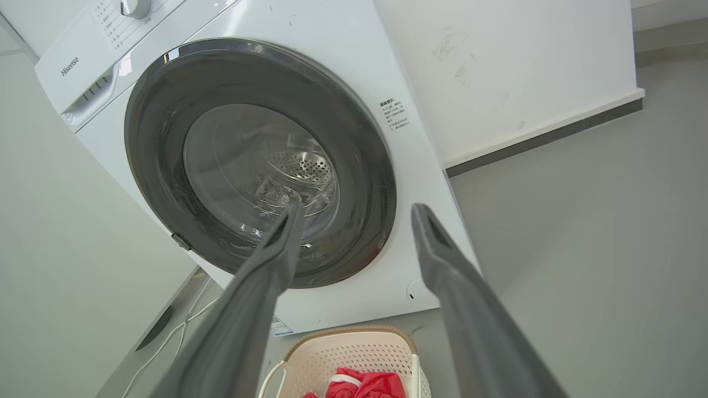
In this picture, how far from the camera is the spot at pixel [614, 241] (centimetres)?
59 centimetres.
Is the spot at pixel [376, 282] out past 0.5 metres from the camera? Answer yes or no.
Yes.
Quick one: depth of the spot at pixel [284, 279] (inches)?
4 inches.
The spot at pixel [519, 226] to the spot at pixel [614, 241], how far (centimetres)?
21 centimetres.
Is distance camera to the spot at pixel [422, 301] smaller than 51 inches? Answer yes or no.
Yes.
